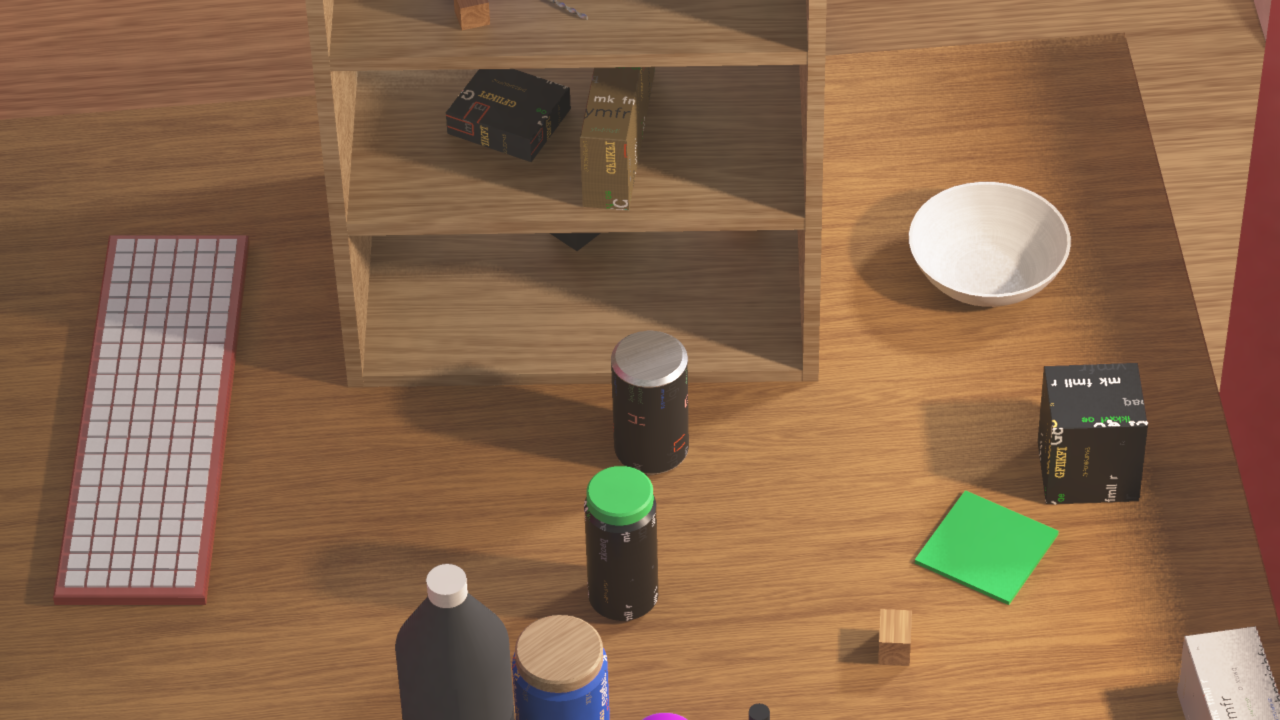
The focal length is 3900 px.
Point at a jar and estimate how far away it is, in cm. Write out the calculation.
Pixel: (560, 671)
Endpoints: (512, 667), (607, 667)
Size in the image = 607 - 512 = 95 px
Physical size ≈ 7.6 cm
Depth = focal length · physical size / size in the image = 3900 · 7.6 / 95 = 312.0 cm
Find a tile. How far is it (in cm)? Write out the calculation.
Pixel: (986, 547)
Endpoints: (940, 526), (1034, 568)
Size in the image = √((1034 - 940)² + (568 - 526)²) = 103 px
Physical size ≈ 9.0 cm
Depth = focal length · physical size / size in the image = 3900 · 9.0 / 103 = 340.8 cm
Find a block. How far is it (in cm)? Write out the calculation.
Pixel: (895, 637)
Endpoints: (894, 664), (896, 610)
Size in the image = √((896 - 894)² + (664 - 610)²) = 54 px
Physical size ≈ 4.5 cm
Depth = focal length · physical size / size in the image = 3900 · 4.5 / 54 = 325.0 cm
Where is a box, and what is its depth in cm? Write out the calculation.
Pixel: (1092, 433)
Endpoints: (1090, 364), (1094, 502)
Size in the image = √((1094 - 1090)² + (502 - 364)²) = 138 px
Physical size ≈ 12.2 cm
Depth = focal length · physical size / size in the image = 3900 · 12.2 / 138 = 344.8 cm
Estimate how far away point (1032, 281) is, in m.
3.565
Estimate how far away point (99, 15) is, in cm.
516.2
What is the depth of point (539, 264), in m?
3.584
